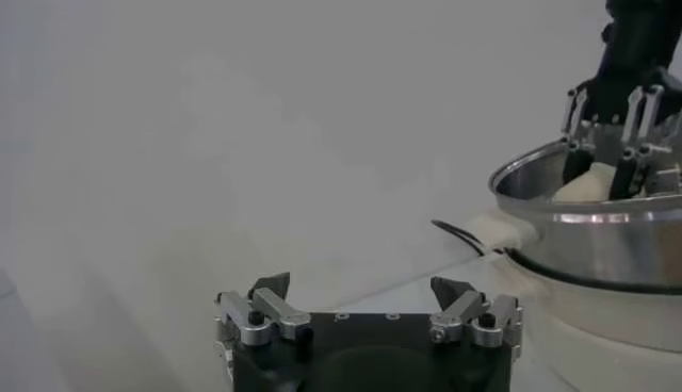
Depth to the spot at x=445, y=19, please. Report lengths in millimetres. Use a full sentence.
=> The spot at x=445, y=19 lies at roughly 618 millimeters from the camera.
So which is further, the spot at x=638, y=88 or the spot at x=315, y=117? Use a full sentence.
=> Comparing the spot at x=315, y=117 and the spot at x=638, y=88, the more distant object is the spot at x=315, y=117.
Let me know the depth of the spot at x=581, y=41. Report lengths in millimetres. Use a full sentence.
=> In this image, the depth of the spot at x=581, y=41 is roughly 655 millimeters.
How far into the scene is the spot at x=529, y=63, counting from the camera in millimetres? Use a full sentence.
=> The camera's distance to the spot at x=529, y=63 comes out to 651 millimeters.
What is the distance between the camera and the spot at x=160, y=348 in millimetres? Use a full sentence.
=> The distance between the lens and the spot at x=160, y=348 is 670 millimeters.
How far away does the spot at x=10, y=231 sit from the point where this was shot in millimetres? Tell me briefly.
=> The spot at x=10, y=231 is at a depth of 601 millimeters.
